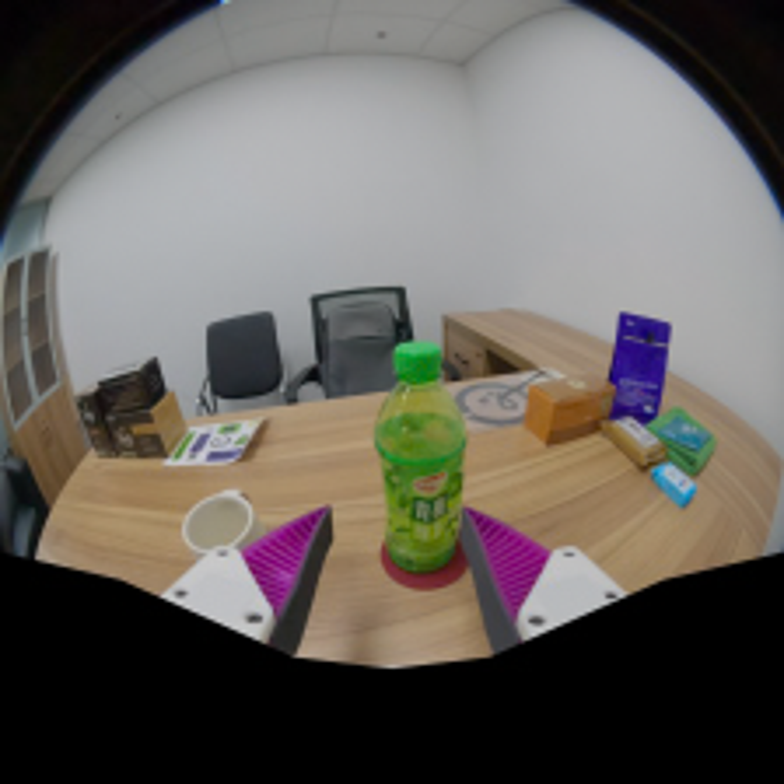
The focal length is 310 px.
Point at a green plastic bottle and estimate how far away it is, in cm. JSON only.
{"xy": [421, 460], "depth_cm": 18.0}
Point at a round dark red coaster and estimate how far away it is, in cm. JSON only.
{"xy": [425, 579], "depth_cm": 23.9}
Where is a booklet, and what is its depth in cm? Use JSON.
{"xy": [215, 442], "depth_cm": 47.4}
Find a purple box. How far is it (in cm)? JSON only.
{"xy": [642, 365], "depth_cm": 40.0}
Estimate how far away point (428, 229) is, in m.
1.525
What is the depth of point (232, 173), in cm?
116.4
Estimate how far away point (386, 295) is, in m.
1.307
